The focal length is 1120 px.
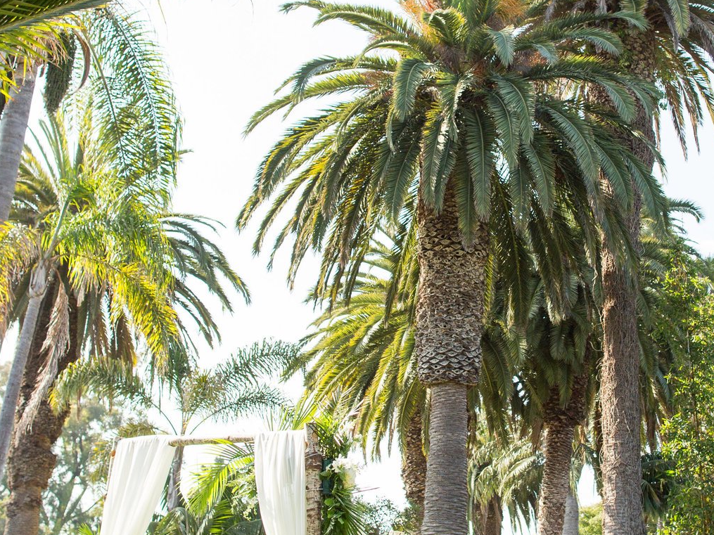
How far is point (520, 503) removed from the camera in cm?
3600

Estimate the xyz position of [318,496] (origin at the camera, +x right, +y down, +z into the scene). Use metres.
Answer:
(-0.28, 1.80, 8.97)

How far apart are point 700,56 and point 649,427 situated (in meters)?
8.53

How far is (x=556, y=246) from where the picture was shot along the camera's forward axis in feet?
64.1

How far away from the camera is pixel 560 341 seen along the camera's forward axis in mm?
23254

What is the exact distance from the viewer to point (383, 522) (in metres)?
40.4

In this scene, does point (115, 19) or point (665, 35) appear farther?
point (665, 35)

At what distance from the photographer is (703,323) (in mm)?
21748

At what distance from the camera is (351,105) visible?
18.8 metres

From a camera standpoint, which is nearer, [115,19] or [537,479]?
[115,19]

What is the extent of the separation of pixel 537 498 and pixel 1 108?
944 inches

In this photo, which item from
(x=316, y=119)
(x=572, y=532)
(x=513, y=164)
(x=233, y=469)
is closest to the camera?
(x=233, y=469)

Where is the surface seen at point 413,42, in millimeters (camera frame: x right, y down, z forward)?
(986, -3820, 18897)

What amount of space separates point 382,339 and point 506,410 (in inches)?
124

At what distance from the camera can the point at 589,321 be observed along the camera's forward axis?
22.8m

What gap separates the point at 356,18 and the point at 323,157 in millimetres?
2454

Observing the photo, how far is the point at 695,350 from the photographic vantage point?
22.0 metres

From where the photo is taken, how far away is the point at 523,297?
2059 cm

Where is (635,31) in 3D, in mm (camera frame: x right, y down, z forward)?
(5411, -4579, 21163)

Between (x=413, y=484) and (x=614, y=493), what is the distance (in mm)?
6688

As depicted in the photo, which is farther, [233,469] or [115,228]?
[115,228]

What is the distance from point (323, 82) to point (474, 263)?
13.2 ft

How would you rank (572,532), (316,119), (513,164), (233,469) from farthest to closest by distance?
(572,532), (316,119), (513,164), (233,469)
